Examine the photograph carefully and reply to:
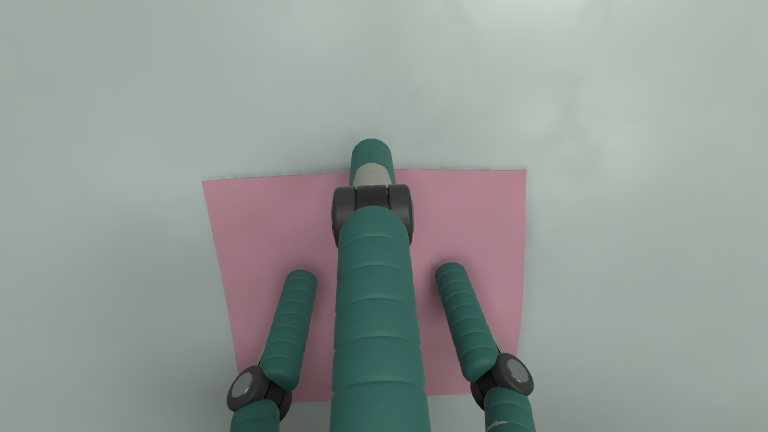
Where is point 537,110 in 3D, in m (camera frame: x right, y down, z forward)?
(0.061, -0.042, 0.135)

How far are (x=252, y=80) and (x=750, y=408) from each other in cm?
29.8

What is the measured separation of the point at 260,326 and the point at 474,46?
0.150 m

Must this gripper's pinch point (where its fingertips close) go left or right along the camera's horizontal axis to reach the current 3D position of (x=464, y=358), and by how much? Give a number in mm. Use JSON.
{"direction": "right", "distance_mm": 30}

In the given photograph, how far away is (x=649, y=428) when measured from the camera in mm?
187

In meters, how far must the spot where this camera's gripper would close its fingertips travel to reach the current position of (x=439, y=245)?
0.033

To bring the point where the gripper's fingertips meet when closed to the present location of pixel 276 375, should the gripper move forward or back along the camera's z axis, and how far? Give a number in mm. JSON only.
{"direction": "back", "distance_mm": 24}

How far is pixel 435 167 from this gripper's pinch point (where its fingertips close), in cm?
4.4

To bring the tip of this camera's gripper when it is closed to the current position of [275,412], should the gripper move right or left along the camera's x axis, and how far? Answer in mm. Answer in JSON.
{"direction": "left", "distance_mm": 30}

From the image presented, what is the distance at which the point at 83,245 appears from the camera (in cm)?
14.6

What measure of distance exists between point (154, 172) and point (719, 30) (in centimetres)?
22.5

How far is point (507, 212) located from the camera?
0.145 m

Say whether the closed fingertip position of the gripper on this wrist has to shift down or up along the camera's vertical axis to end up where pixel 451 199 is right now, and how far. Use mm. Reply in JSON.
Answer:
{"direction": "up", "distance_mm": 23}

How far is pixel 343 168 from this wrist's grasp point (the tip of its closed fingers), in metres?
0.039

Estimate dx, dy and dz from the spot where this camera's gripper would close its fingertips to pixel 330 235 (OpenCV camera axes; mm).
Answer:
(-20, -8, 15)

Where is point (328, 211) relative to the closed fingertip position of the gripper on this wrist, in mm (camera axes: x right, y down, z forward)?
(-20, -18, 10)

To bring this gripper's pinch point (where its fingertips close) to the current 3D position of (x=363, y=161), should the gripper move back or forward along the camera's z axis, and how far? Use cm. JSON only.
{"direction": "back", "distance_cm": 3.3}

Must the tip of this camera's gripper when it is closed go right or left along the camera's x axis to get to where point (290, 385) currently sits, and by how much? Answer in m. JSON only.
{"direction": "left", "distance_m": 0.027}

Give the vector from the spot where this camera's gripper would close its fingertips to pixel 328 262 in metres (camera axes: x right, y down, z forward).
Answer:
(-0.021, 0.004, 0.019)

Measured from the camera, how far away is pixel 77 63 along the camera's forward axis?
0.410 ft
